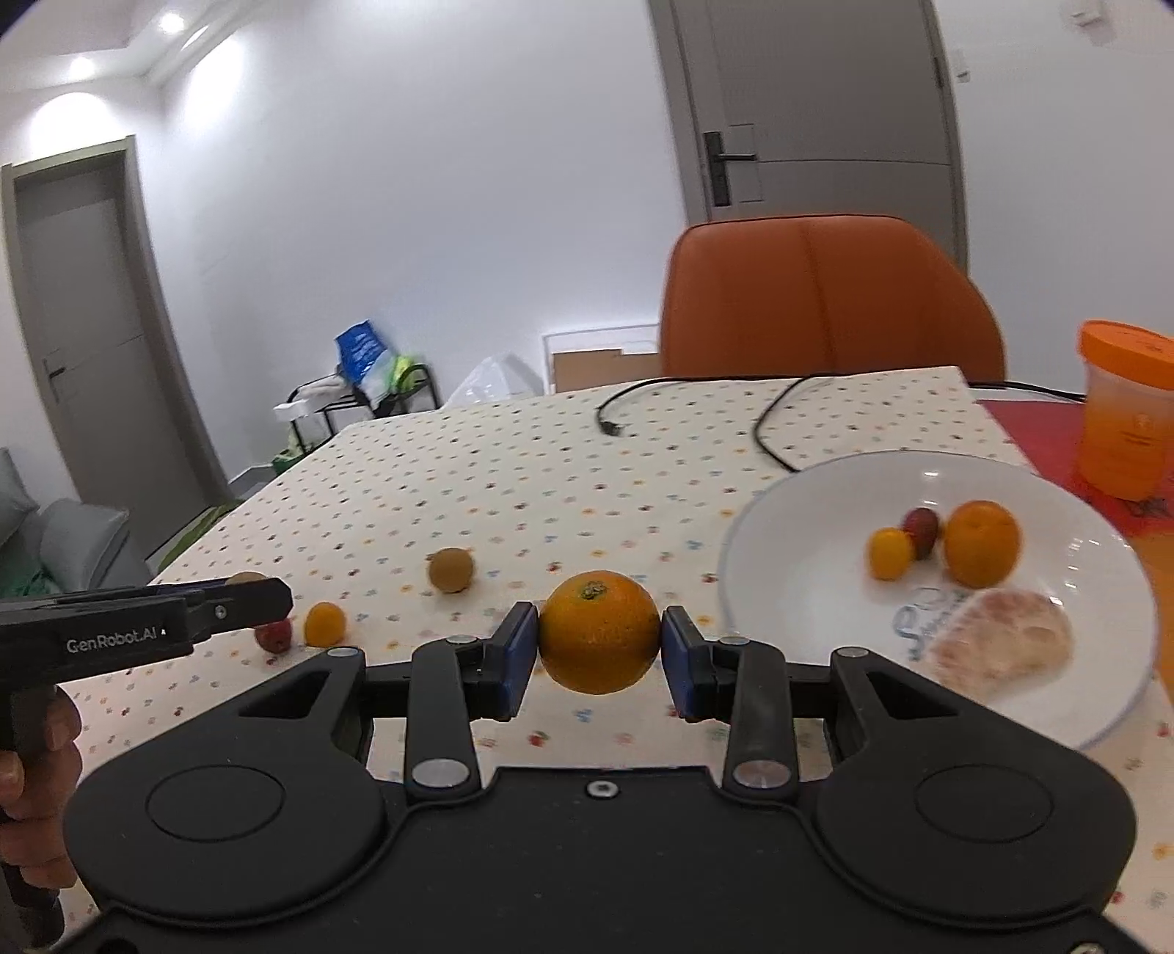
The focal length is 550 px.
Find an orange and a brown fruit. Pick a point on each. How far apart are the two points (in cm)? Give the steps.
Orange: at (600, 633), depth ≈ 12.5 cm
Brown fruit: at (450, 569), depth ≈ 29.8 cm
Difference across the image ≈ 8.6 cm
Depth difference = 29.8 − 12.5 = 17.3 cm
Distance = √(difference across the image² + depth difference²) = √(8.6² + 17.3²) = 19.3 cm
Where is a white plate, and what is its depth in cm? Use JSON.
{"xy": [800, 580], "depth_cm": 24.5}
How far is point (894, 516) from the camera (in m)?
0.267
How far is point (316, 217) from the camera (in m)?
1.761
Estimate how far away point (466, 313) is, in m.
1.836
